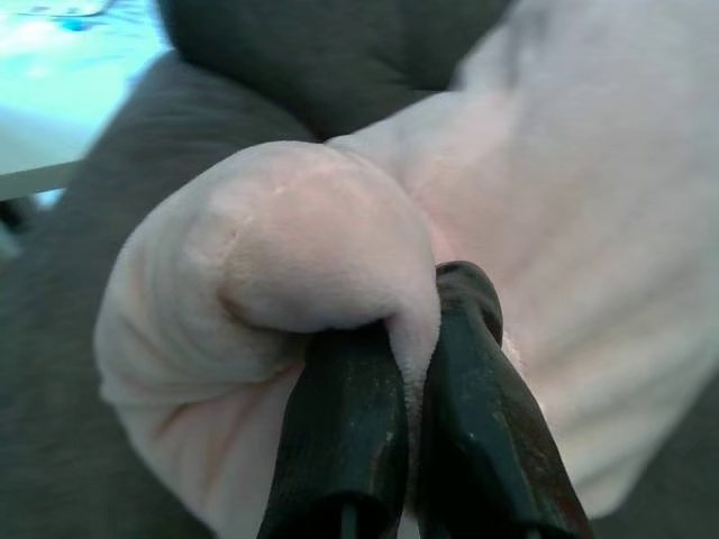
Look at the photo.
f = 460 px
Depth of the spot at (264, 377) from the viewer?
8.2 centimeters.
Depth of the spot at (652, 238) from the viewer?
11.1 centimeters.
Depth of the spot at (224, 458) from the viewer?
10.9 centimeters.
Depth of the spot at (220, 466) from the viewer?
11.0 centimeters.
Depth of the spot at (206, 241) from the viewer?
6.2 centimeters.
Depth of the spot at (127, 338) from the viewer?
8.9 centimeters.
